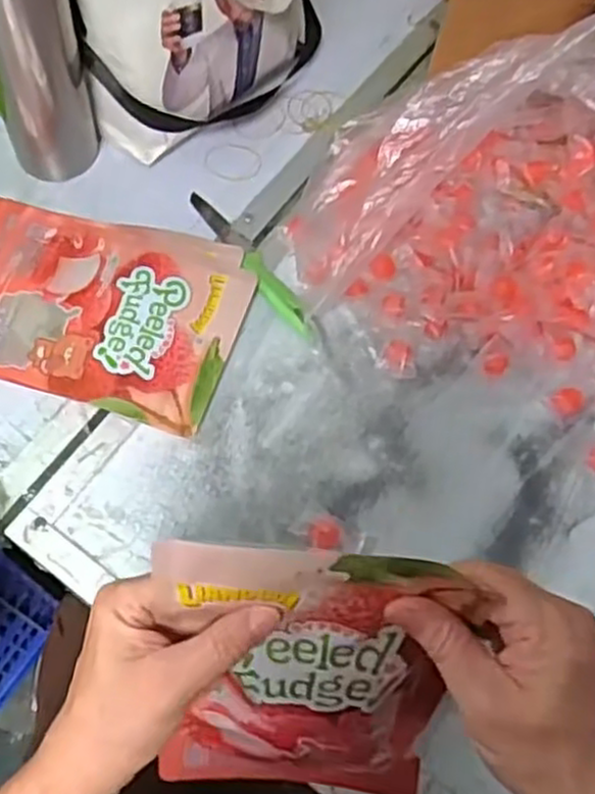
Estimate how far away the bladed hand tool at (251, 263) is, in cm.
65.2
